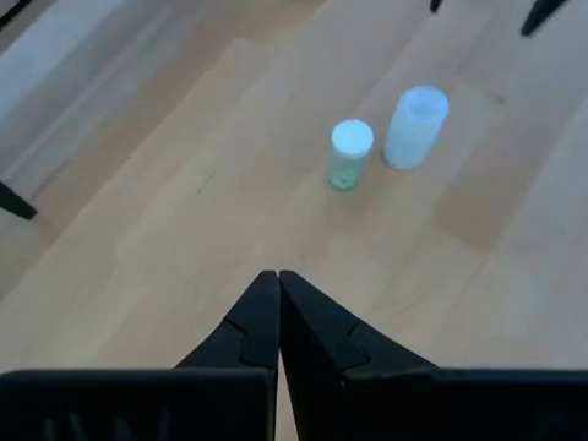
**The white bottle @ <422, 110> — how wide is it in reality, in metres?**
Around 0.033 metres

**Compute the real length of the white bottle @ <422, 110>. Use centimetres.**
Around 6.6 centimetres

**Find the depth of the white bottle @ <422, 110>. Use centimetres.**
Around 26.4 centimetres

